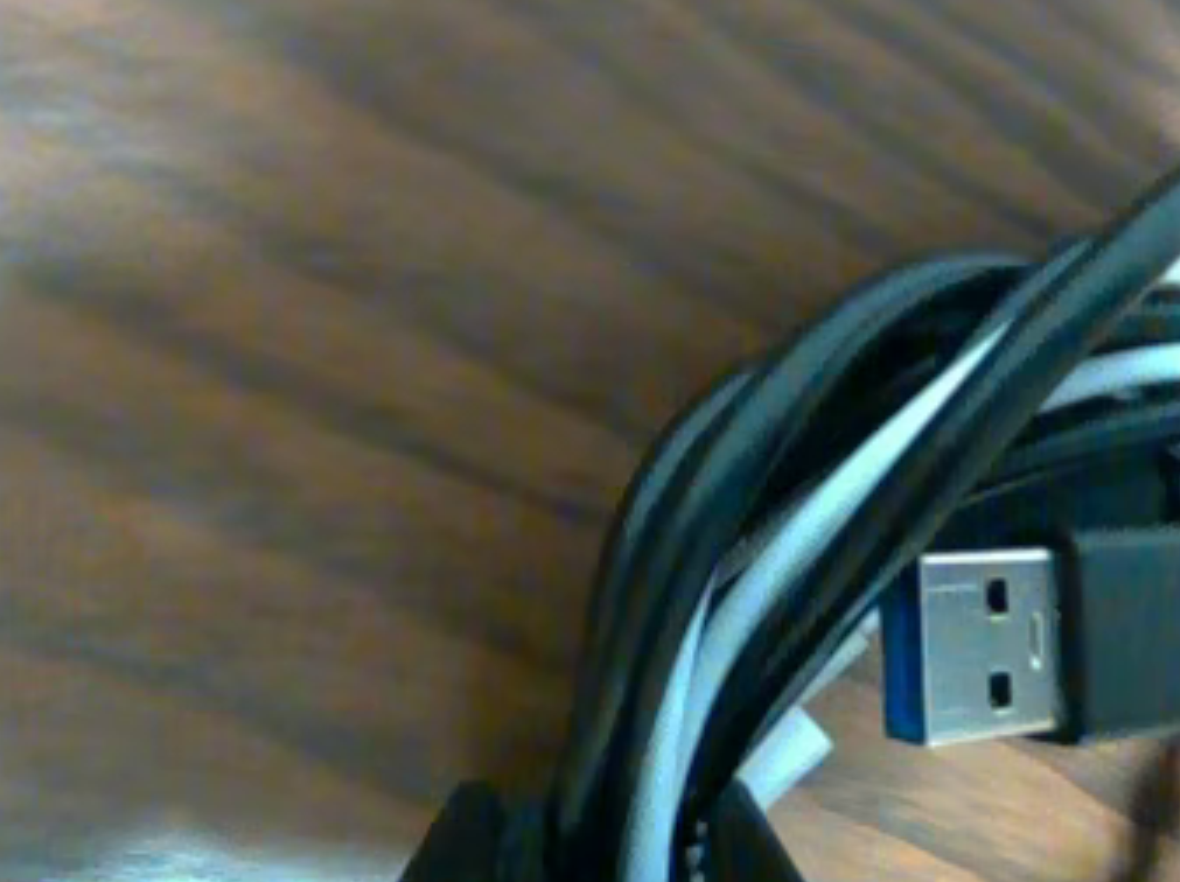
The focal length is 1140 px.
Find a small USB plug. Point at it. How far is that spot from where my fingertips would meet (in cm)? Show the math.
Where the fingertips would meet: at (596, 848), depth ~ 9.5 cm
Small USB plug: at (975, 691), depth ~ 8.4 cm
Forward = object depth - fingertip depth = 8.4 - 9.5 = -1.1 cm
Right of the fingertips ~ 2.8 cm
Down from the fingertips ~ -1.6 cm
Distance = sqrt(forward**2 + right**2 + down**2) = sqrt((-1.1)**2 + 2.8**2 + (-1.6)**2) = 3.4 cm
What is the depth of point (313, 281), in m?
0.083
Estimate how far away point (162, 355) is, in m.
0.081
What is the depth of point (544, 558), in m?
0.094
